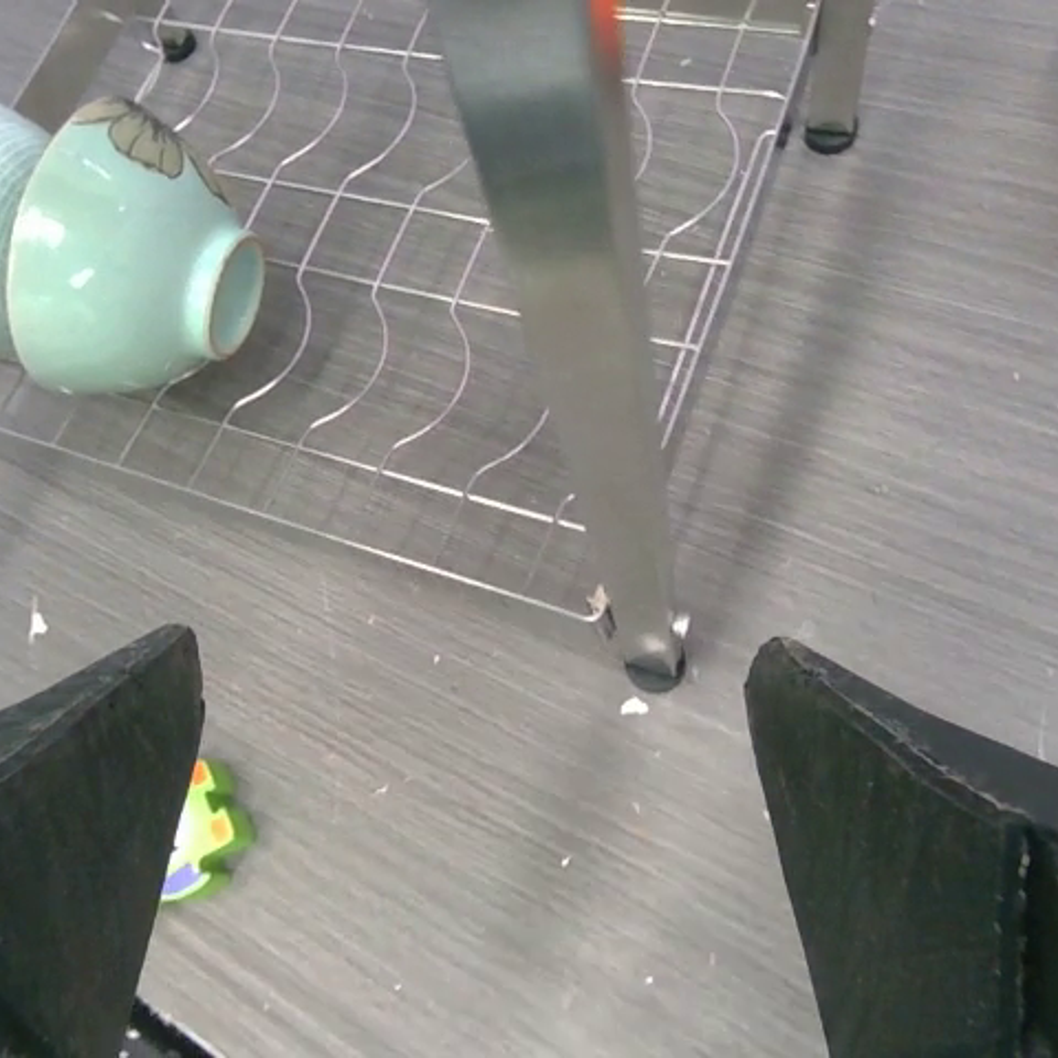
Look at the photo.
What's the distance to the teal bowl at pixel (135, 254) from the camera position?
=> Approx. 34.4 centimeters
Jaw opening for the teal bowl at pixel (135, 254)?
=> Approx. 9.0 centimeters
